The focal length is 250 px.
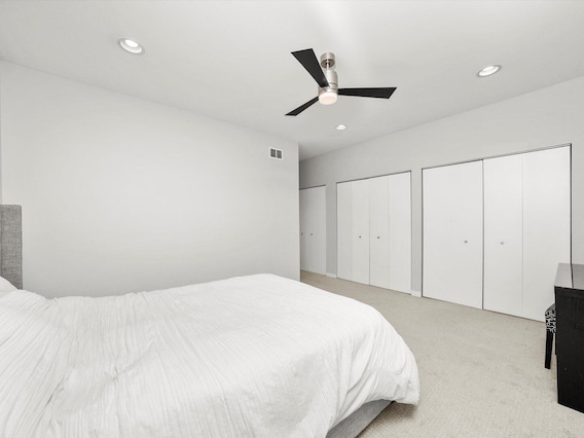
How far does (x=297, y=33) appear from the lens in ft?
6.07

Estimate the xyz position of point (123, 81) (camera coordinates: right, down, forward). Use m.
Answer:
(-1.72, -1.41, 2.55)

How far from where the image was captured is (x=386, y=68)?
226 centimetres

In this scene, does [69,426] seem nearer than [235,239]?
Yes

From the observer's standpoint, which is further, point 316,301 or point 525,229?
point 525,229

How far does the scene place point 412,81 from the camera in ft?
8.20

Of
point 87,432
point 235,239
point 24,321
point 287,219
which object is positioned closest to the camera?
point 87,432

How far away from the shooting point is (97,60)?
7.26 feet

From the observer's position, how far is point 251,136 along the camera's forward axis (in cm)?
382

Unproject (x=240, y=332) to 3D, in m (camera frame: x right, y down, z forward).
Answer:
(-0.26, 0.58, 1.26)

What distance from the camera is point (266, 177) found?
399 cm

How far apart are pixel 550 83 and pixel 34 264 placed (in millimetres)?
5508

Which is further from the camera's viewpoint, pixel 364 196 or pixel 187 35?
pixel 364 196

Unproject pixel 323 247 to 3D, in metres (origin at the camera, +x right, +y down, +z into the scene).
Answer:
(0.69, 0.62, 5.34)

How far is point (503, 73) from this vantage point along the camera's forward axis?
7.81ft

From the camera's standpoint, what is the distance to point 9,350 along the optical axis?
0.85m

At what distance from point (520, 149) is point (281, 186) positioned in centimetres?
319

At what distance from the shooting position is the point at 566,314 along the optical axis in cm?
155

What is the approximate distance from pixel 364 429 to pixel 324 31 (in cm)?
267

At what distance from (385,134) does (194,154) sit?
3024mm

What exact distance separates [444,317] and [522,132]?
237cm

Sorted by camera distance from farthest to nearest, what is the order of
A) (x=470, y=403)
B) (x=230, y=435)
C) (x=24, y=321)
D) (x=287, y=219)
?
(x=287, y=219)
(x=470, y=403)
(x=24, y=321)
(x=230, y=435)

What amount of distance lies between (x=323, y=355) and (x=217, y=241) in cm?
259
